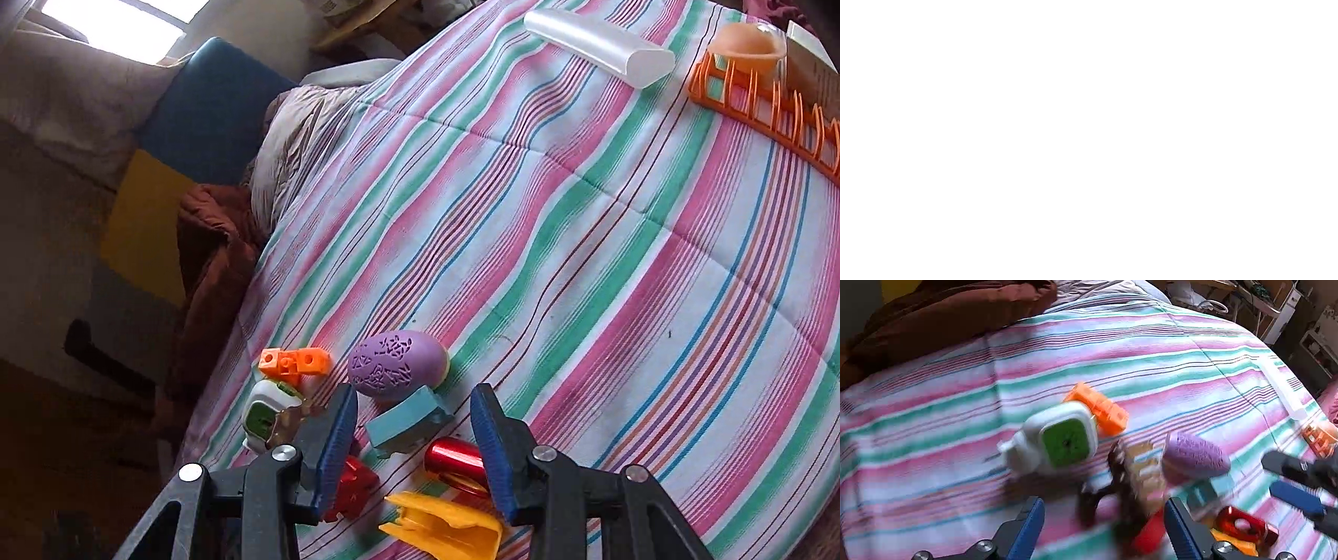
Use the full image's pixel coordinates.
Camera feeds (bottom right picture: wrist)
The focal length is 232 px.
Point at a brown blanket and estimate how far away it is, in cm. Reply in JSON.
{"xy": [954, 300], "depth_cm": 22.3}
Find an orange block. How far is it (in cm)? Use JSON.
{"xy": [1101, 409], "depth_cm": 20.9}
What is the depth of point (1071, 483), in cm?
19.4
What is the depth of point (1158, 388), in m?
0.28
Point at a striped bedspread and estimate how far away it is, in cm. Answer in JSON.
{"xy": [1142, 356], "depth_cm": 31.4}
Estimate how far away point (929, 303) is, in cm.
22.5
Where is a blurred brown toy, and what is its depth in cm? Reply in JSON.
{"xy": [1131, 488], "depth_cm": 15.0}
